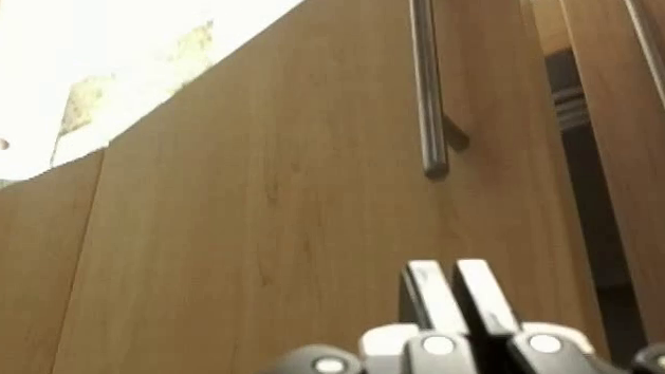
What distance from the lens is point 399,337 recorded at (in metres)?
0.136

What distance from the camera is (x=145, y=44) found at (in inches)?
54.14

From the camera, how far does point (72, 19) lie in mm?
1315

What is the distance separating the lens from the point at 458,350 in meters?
0.127

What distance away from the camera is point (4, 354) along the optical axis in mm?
576

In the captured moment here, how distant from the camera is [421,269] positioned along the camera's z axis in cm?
16.1

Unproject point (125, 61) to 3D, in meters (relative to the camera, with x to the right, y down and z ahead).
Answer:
(-0.372, -0.223, 1.403)

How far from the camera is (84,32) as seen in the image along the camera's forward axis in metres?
1.349

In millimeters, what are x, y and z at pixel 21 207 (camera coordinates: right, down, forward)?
(-275, 19, 679)

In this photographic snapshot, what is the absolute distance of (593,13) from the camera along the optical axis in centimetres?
53.1

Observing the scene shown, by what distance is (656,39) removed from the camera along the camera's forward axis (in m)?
0.475

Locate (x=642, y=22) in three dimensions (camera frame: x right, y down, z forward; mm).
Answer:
(188, -99, 486)
